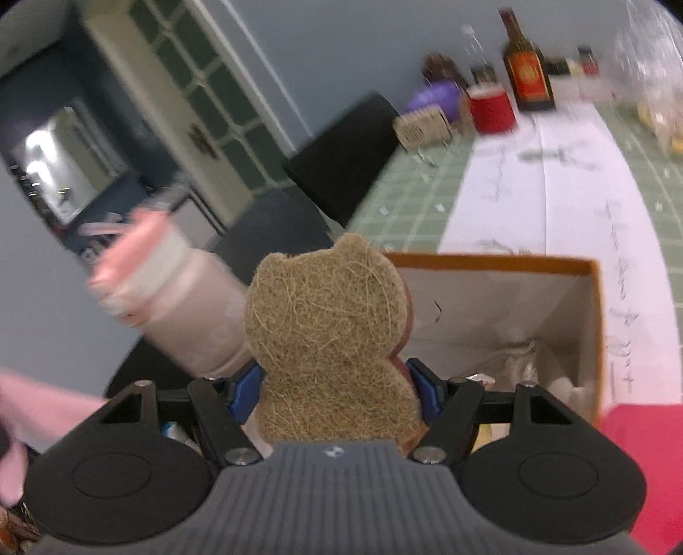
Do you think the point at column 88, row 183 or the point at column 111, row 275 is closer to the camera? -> the point at column 111, row 275
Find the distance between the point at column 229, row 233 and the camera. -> ~17.9 inches
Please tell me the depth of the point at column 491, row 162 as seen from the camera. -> ~19.0 inches
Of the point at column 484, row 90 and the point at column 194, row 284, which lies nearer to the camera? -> the point at column 194, row 284
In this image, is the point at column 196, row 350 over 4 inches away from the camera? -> yes
